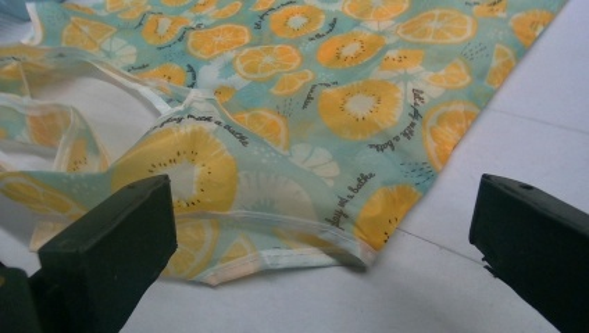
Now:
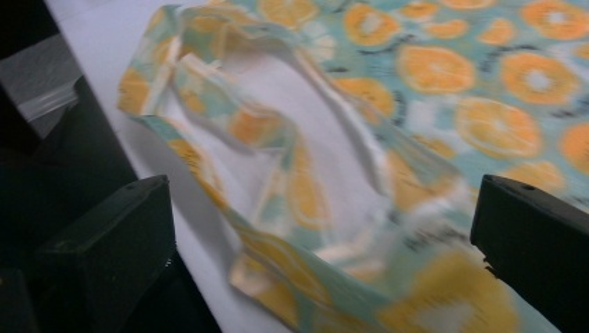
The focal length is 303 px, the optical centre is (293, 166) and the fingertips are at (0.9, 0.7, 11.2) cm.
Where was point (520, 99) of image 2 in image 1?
[285, 38]
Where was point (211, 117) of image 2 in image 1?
[15, 136]
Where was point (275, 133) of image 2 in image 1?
[68, 124]
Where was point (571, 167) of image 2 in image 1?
[322, 67]
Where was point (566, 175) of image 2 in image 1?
[316, 73]
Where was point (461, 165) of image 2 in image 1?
[241, 96]
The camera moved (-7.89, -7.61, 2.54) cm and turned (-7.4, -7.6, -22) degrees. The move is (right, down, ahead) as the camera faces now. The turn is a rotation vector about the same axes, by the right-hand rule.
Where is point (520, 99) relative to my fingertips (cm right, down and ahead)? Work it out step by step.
In image 1: (285, 38)
Lens distortion: small
Corrected for the turn = (285, 38) rotated by (7.4, 7.6, 22) degrees = (386, 2)
Parallax in x = 386 - 520 = -134 px
Pixels from centre = 386 - 293 = 93 px
Depth = (focal length * move right - pixels from centre * move ahead) / parallax = (303 * (-7.89) - 93 * 2.54) / (-134) = (-2390.67 - 236.22) / (-134) = -2626.89 / (-134) = 19.6 cm
Right of the camera = (x - centre x) * depth / focal length = (520 - 293) * 19.6 / 303 = 14.7 cm
Down from the camera = (y - centre y) * depth / focal length = (99 - 166) * 19.6 / 303 = -4.3 cm
Offset = (right, down, depth) - fingertips = (14.7, -4.3, 19.6) - (0.9, 0.7, 11.2) = (13.8, -5.0, 8.4) cm
Between the fingers? no
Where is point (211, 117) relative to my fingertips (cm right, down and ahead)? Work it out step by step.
In image 1: (15, 136)
Lens distortion: small
Corrected for the turn = (15, 136) rotated by (7.4, 7.6, 22) degrees = (107, 12)
Parallax in y = 12 - 117 = -105 px
Pixels from centre = 12 - 166 = -154 px
Depth = (focal length * move down - pixels from centre * move ahead) / parallax = (303 * (-7.61) - (-154) * 2.54) / (-105) = (-2305.83 - (-391.16)) / (-105) = -1914.67 / (-105) = 18.2 cm
Right of the camera = (x - centre x) * depth / focal length = (211 - 293) * 18.2 / 303 = -4.9 cm
Down from the camera = (y - centre y) * depth / focal length = (117 - 166) * 18.2 / 303 = -2.9 cm
Offset = (right, down, depth) - fingertips = (-4.9, -2.9, 18.2) - (0.9, 0.7, 11.2) = (-5.8, -3.6, 7.0) cm
Between the fingers? no
